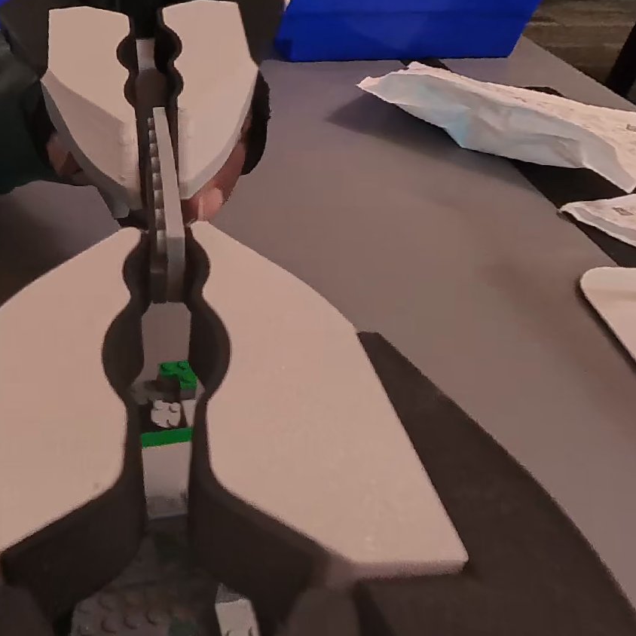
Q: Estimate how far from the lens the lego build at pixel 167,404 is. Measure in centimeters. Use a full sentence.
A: Looking through the camera, the lego build at pixel 167,404 is about 28.9cm away.
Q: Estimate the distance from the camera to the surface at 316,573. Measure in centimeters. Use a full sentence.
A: The estimated depth of the surface at 316,573 from the camera is 6.8cm.
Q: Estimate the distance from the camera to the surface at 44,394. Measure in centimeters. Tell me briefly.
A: The surface at 44,394 lies at roughly 7.8cm from the camera.
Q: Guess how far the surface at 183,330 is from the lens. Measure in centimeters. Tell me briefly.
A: The surface at 183,330 appears at a camera distance of 32.8cm.
